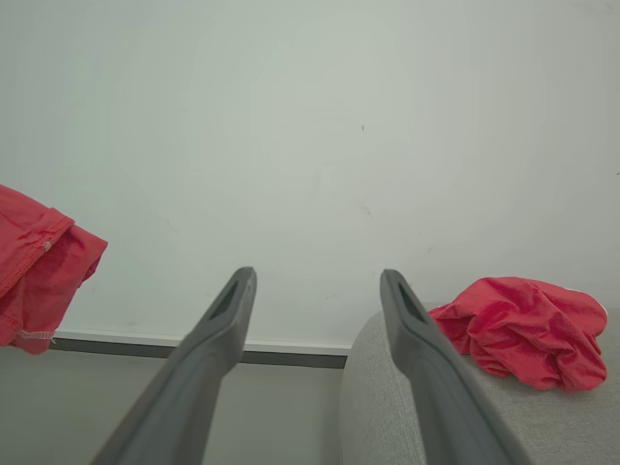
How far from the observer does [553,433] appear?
0.24m

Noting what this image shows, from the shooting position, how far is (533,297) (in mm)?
302

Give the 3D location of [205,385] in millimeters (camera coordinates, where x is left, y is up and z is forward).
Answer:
(24, -35, 70)

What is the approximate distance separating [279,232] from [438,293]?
1.325ft

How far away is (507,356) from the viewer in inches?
11.50

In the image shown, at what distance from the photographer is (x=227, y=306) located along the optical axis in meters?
0.09

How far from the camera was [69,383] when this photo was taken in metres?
0.72

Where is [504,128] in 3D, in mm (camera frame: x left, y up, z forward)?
(-383, 207, 617)

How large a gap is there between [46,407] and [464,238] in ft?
3.25

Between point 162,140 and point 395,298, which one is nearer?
point 395,298

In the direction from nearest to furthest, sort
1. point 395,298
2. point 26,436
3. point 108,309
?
1. point 395,298
2. point 26,436
3. point 108,309

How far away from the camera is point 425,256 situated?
705 mm

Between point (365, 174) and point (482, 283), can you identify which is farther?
point (365, 174)

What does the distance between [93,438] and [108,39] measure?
2.520 feet

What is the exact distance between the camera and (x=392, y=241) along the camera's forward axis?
2.290 feet

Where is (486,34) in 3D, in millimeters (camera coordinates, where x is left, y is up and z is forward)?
(-321, 361, 575)

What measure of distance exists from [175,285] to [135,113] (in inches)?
14.87

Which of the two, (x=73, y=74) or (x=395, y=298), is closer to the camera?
(x=395, y=298)

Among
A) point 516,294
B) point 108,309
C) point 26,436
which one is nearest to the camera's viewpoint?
point 516,294

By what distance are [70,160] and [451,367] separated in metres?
0.83

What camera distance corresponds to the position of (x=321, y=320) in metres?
0.77

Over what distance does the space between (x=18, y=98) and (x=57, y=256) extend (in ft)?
2.17

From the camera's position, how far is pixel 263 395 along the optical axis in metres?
0.71
